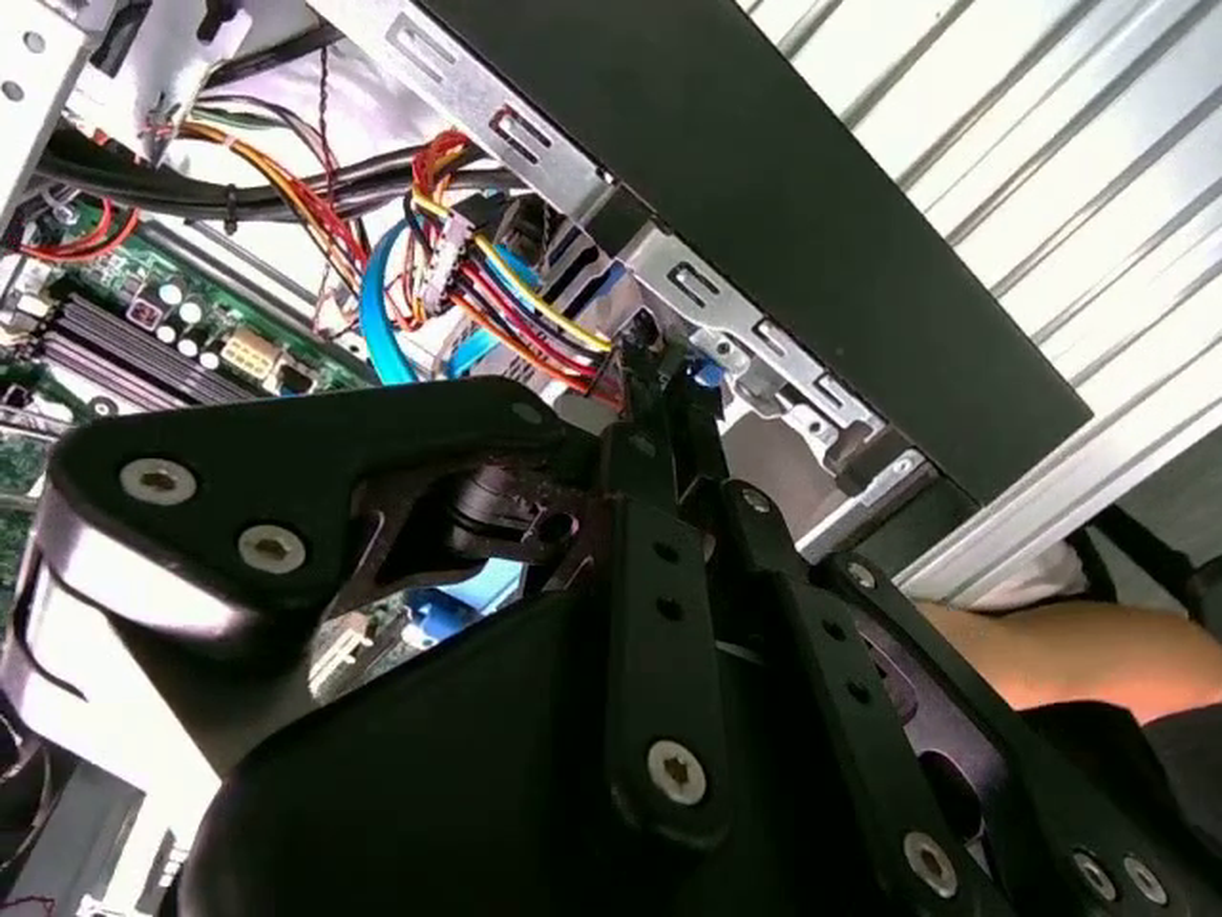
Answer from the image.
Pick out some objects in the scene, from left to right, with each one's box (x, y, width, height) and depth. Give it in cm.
1. black cable bundle: [38, 130, 483, 92], 20.0 cm
2. green motherboard: [65, 237, 305, 157], 29.8 cm
3. blue cable: [359, 222, 59, 164], 15.5 cm

